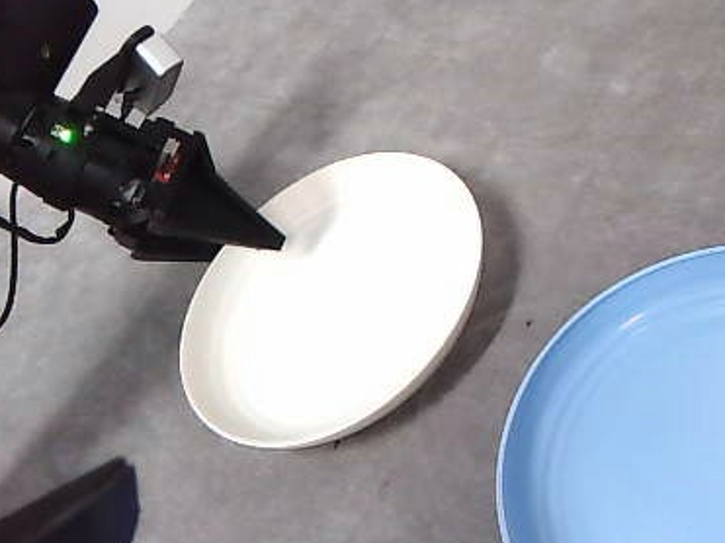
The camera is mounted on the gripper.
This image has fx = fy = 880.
The gap between the jaw tips and the white plate at (x=315, y=334) is about 15.6 inches.
